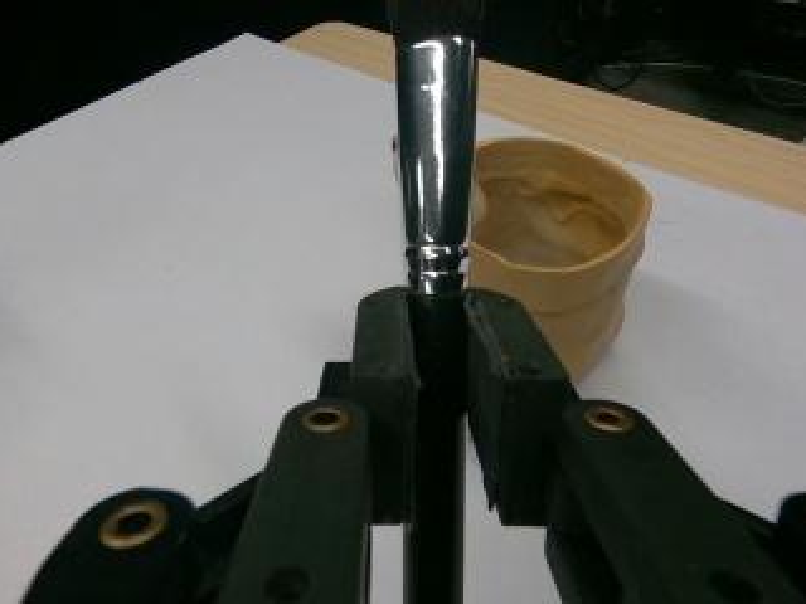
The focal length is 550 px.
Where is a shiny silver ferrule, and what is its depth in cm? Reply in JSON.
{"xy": [437, 61], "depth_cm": 8.2}
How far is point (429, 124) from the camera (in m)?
0.08
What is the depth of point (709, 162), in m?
0.34
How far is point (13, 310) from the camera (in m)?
0.30
